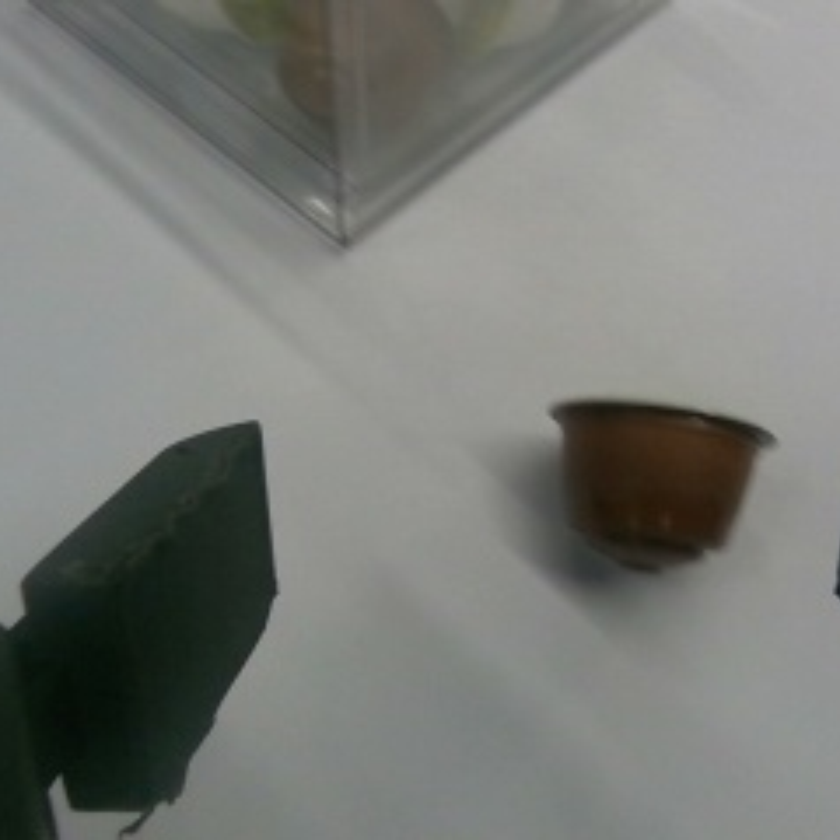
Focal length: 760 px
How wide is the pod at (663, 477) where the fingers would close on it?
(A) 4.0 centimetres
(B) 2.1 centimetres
A
